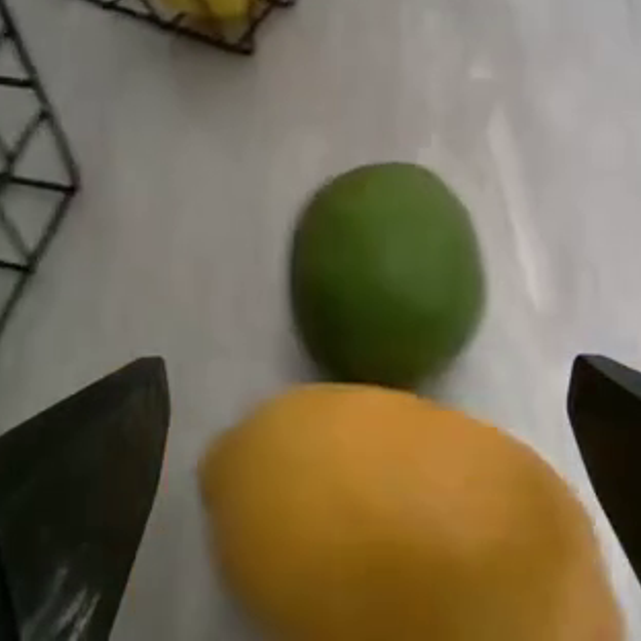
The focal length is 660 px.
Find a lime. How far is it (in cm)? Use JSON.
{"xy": [387, 272], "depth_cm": 13.4}
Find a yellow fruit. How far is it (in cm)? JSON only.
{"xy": [407, 514], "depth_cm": 10.0}
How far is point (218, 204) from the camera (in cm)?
20.4
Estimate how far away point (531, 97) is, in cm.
20.8
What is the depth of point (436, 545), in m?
0.097
